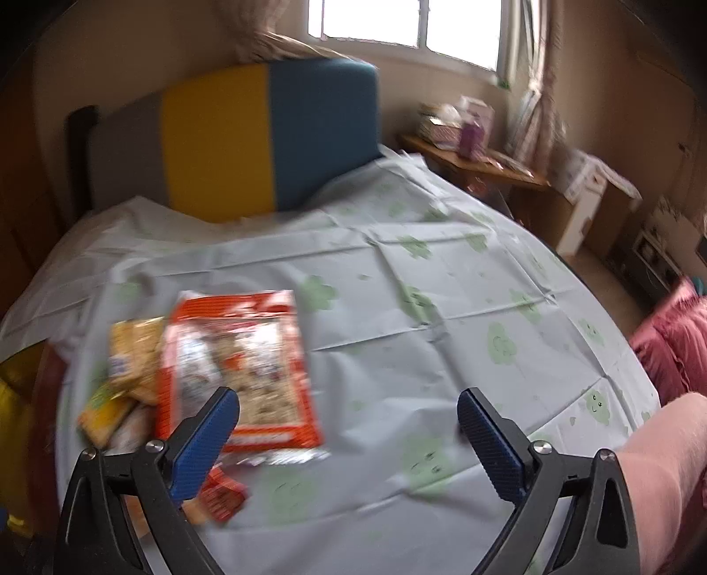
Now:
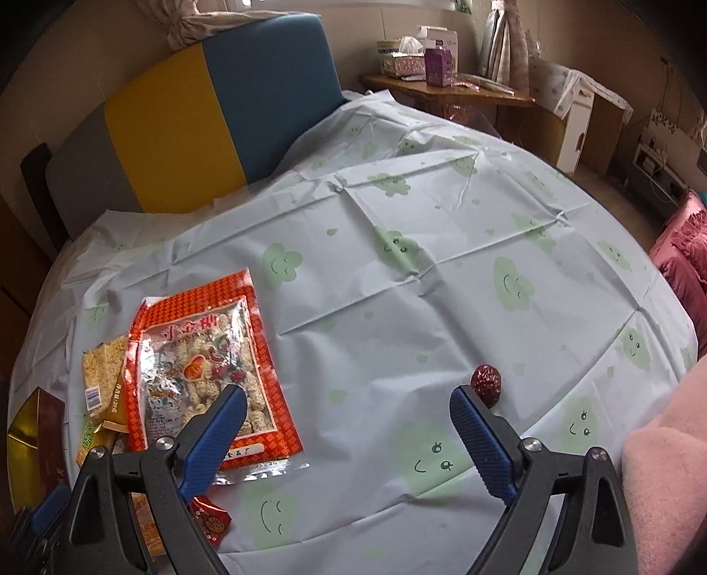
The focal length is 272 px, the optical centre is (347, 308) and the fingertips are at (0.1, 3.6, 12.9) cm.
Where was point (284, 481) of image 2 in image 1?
[305, 467]
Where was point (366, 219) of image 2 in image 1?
[392, 272]
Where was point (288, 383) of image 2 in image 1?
[317, 389]
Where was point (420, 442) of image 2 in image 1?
[418, 450]
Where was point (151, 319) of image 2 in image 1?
[190, 311]
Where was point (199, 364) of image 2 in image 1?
[238, 359]
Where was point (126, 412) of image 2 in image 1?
[156, 387]
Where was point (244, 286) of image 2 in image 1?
[286, 305]
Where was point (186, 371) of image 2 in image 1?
[225, 363]
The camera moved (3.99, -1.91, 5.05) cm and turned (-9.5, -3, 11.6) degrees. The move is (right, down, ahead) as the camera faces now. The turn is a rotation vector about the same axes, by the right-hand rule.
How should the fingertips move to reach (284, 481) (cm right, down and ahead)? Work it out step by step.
Same point in image 1: (305, 467)
Lens distortion: too large to triangulate
Depth ≈ 14.8 cm
Right of the camera ≈ -4.1 cm
Down from the camera ≈ 11.3 cm
From the fingertips = (right, down, depth) − fingertips = (-4.1, 11.3, 14.8) − (0.1, 3.6, 12.9) = (-4.2, 7.7, 1.9) cm
Is that point where the fingertips would close? no
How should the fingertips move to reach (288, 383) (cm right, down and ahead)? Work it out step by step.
Same point in image 1: (317, 389)
Lens distortion: small
Corrected for the turn = (317, 389) rotated by (9.5, 3, -11.6) degrees = (344, 345)
Disparity in x = 344 − 288 = 56 px
Pixels from centre = 344 − 347 = -3 px
Depth = (focal length × move right − pixels from centre × move ahead) ÷ disparity = (272 × 3.99 − (-3) × 5.05) ÷ 56 = (1085.28 − (-15.15)) ÷ 56 = 1100.43 ÷ 56 = 19.7 cm
Right of the camera ≈ -4.5 cm
Down from the camera ≈ 5.7 cm
From the fingertips = (right, down, depth) − fingertips = (-4.5, 5.7, 19.7) − (0.1, 3.6, 12.9) = (-4.6, 2.1, 6.8) cm
Is that point where the fingertips would close? no
